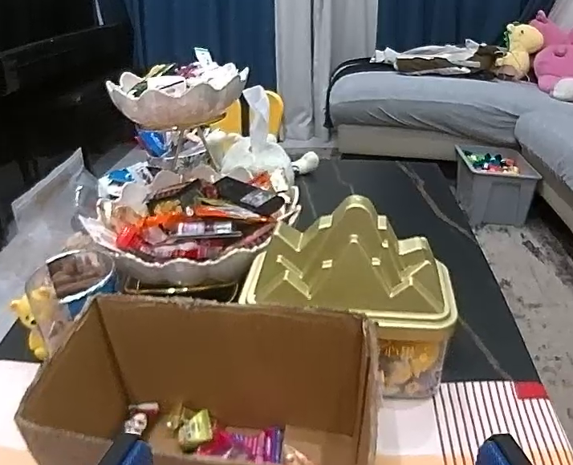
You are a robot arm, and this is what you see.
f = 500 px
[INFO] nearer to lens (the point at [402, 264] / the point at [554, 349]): the point at [402, 264]
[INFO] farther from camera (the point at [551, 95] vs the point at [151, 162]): the point at [551, 95]
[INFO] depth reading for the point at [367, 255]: 17.2 inches
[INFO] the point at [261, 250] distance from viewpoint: 21.7 inches
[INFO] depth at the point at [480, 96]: 71.5 inches
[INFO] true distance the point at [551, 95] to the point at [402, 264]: 74.8 inches
